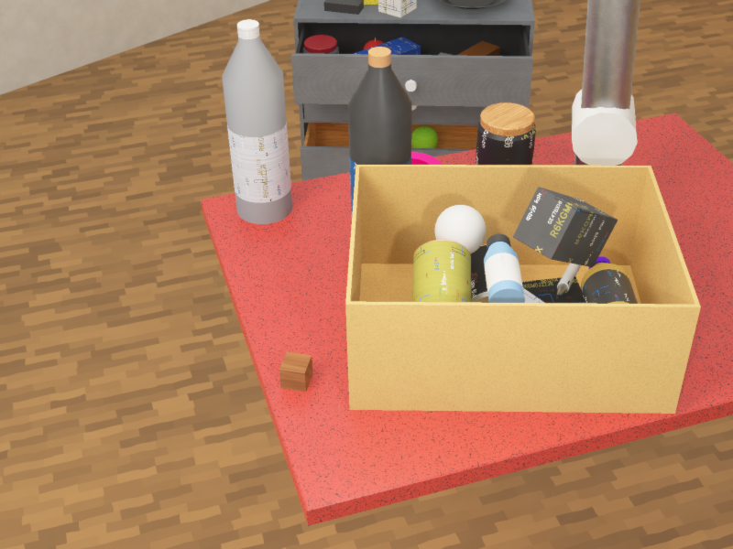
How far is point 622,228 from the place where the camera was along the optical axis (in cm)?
145.3

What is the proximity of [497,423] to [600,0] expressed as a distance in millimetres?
559

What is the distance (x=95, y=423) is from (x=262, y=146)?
1207 mm

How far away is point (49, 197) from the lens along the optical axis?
3245 millimetres

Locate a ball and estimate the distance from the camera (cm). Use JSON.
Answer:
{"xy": [461, 227], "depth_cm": 131.0}

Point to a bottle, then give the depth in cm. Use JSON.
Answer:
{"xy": [257, 129], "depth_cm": 149.1}

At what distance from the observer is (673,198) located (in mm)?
1633

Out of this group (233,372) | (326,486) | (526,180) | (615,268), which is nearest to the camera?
(326,486)

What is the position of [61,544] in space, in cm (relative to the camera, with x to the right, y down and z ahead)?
(-64.8, 57.6, 218.6)

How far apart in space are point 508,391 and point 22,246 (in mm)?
2162

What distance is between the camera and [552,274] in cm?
147.9

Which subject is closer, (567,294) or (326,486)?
(326,486)

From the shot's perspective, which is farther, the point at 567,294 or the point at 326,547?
the point at 326,547

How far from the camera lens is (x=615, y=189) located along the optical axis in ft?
4.64

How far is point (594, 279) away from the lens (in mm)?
1298

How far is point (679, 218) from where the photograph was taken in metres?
1.59

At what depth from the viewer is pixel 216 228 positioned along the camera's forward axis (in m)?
1.59

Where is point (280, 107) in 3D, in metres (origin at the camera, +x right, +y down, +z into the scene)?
(-0.125, -0.243, 1.496)

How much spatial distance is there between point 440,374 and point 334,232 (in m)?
0.41
